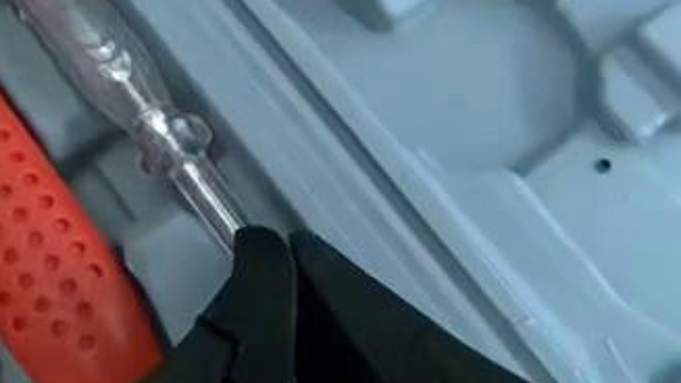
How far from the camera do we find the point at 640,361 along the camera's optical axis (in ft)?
0.452

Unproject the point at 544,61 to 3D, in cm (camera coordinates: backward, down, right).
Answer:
(-15.3, -2.8, 4.3)

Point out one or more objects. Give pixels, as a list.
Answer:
- clear tester (103, 40)

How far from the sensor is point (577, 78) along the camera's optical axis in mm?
153

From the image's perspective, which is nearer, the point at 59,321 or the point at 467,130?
the point at 59,321

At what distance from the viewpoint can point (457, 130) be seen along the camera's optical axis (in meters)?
0.146

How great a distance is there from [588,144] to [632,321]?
3.6cm

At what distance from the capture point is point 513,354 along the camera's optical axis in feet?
0.399

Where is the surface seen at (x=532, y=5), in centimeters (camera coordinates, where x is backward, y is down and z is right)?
(-15.5, -4.1, 4.1)

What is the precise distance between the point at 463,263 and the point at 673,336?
0.158ft

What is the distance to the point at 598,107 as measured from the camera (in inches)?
5.89

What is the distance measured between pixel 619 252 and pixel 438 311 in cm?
4.6

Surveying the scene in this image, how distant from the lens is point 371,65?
0.145 meters

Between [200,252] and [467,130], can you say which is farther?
[467,130]

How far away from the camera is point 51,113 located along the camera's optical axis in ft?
0.380

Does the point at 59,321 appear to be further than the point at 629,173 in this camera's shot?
No

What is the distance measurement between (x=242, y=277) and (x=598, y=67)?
0.100 m

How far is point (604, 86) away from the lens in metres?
0.149
